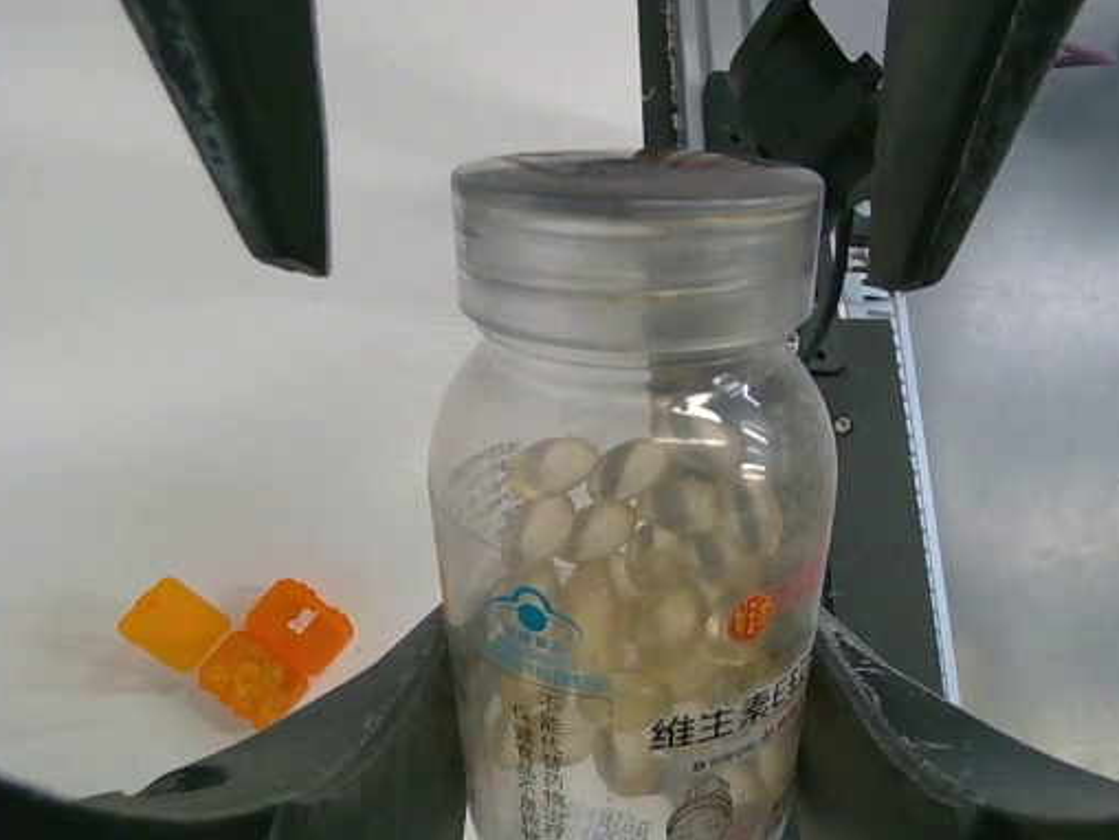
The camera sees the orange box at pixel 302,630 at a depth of 36.9 cm.
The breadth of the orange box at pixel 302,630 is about 4.1 cm.
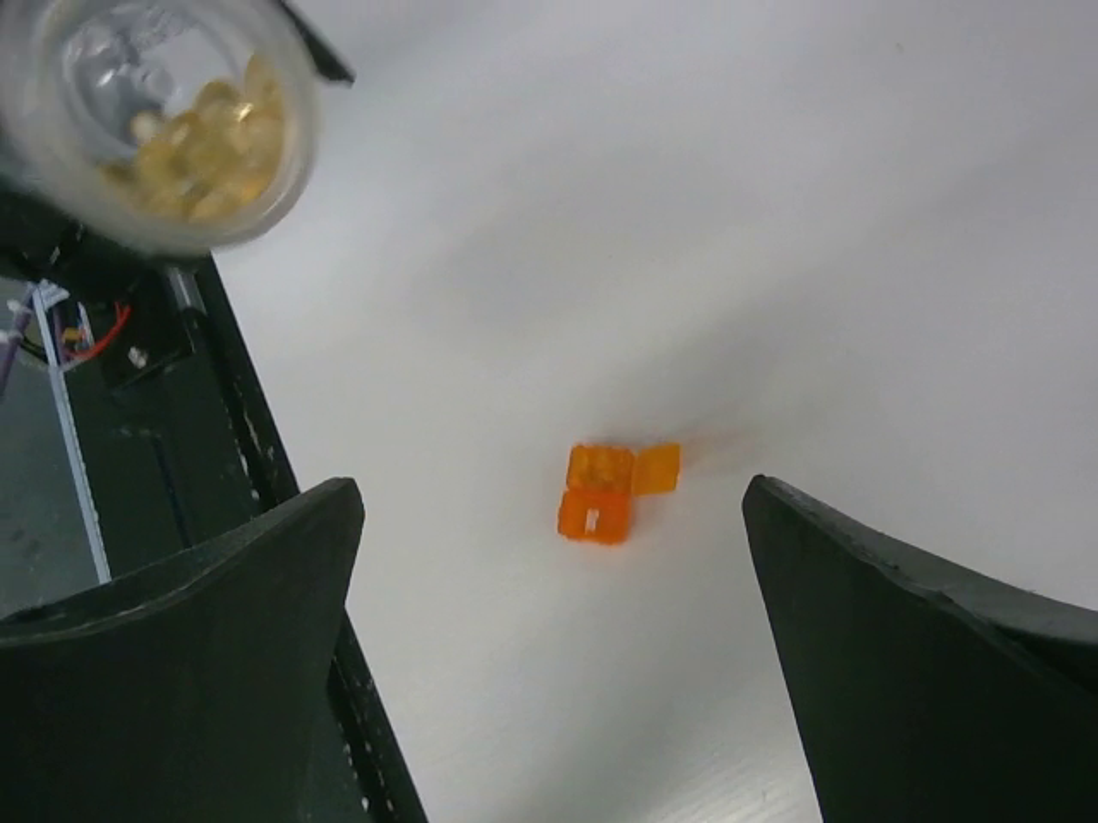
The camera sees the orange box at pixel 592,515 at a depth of 39.3 cm.
